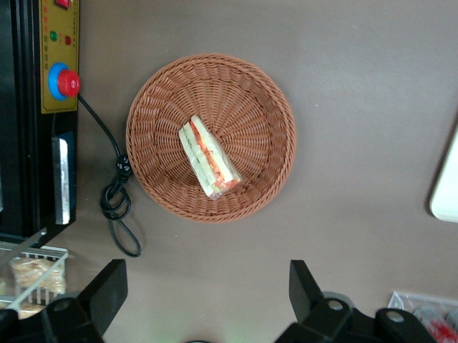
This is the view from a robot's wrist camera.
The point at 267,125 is 1.6 cm above the tabletop.
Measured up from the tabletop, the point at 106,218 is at 2.2 cm.
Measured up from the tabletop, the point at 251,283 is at 0.0 cm.
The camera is 52.8 cm above the tabletop.
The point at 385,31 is 0.0 cm above the tabletop.
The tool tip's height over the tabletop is 38.7 cm.
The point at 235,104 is 1.9 cm above the tabletop.
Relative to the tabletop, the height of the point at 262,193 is 5.0 cm.
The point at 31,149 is 13.4 cm above the tabletop.
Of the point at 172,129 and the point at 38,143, the point at 38,143 is higher.
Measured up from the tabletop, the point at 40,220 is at 12.4 cm.
